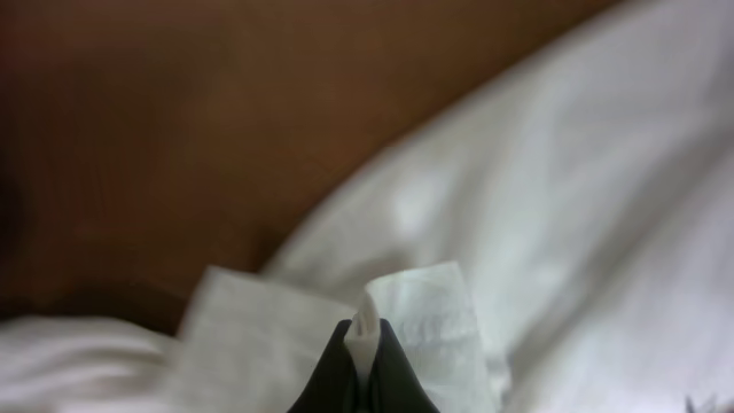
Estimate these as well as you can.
Tell me how far into the scene the spot at pixel (x=295, y=334) sits, measured from the camera. Report lengths in cm. Answer in a sentence.
=> It's roughly 15 cm from the lens.
How far is the spot at pixel (x=148, y=125) from where the picture was taken in cm? Tell me briefly.
=> Estimated at 18 cm.
Depth of the spot at pixel (x=414, y=70) from the viewer in cm? Answer in a sentence.
=> It's roughly 16 cm from the lens.
I want to know how far the spot at pixel (x=281, y=18) is from the camera. Report lengths in cm. Tell me briefly.
=> 17 cm.
Say the depth of the spot at pixel (x=147, y=137). Report lengths in cm. Tell me briefly.
=> Roughly 18 cm from the viewpoint.
How do the spot at pixel (x=92, y=52) and the spot at pixel (x=208, y=318) compare, which is closer to the camera? Tell me briefly.
=> The spot at pixel (x=208, y=318), by the look of it.
how far apart the spot at pixel (x=414, y=70) and the spot at pixel (x=208, y=318)
Report lengths in cm. Tell me briefly.
=> Around 14 cm.
